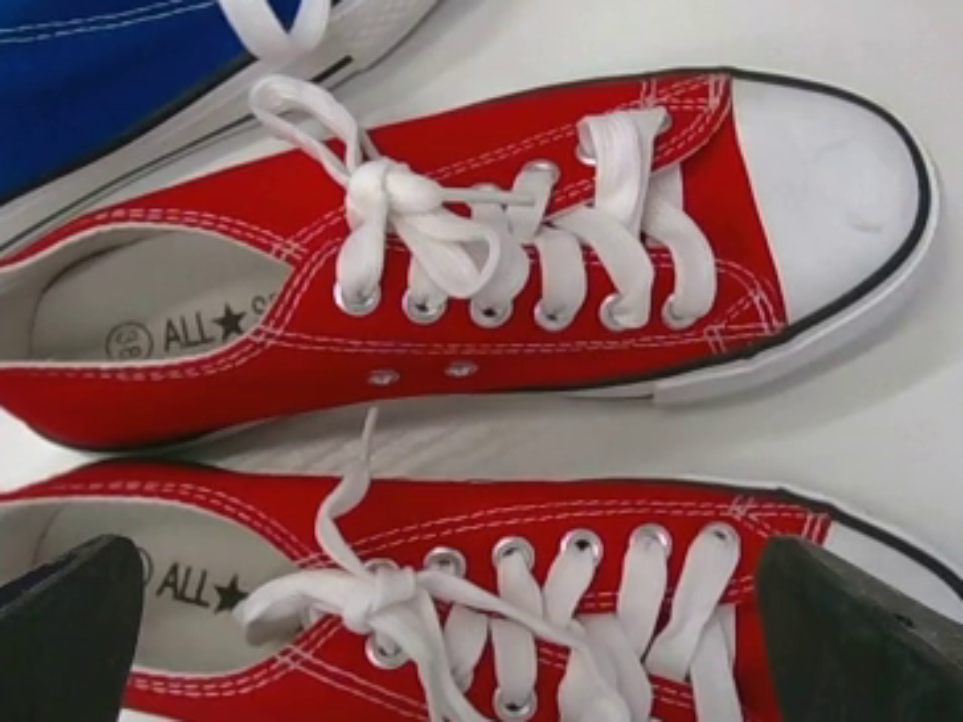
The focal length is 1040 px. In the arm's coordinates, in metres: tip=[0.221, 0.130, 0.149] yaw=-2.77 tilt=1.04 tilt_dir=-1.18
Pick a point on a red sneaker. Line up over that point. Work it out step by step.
Red sneaker: at (668, 236)
Where the gripper would land: (458, 581)
Offset right in the picture ≈ 0.049 m
Offset up in the picture ≈ 0.081 m
Picture right, in the arm's axes = (cos(yaw), sin(yaw)) = (cos(-2.77), sin(-2.77)) = (-0.932, -0.363)
Picture up, in the arm's axes = (-sin(yaw), cos(yaw)) = (0.363, -0.932)
Move = offset right × picture right + offset up × picture up = 0.049 × (-0.932, -0.363) + 0.081 × (0.363, -0.932) = (-0.016, -0.093) m
Target = tip + move = (0.221, 0.130) + (-0.016, -0.093) = (0.205, 0.037) m
Distance to move = √((-0.016)² + (-0.093)²) = 0.094 m
Already lined up (within 0.02 m)? 0.094 ≥ 0.02, so no
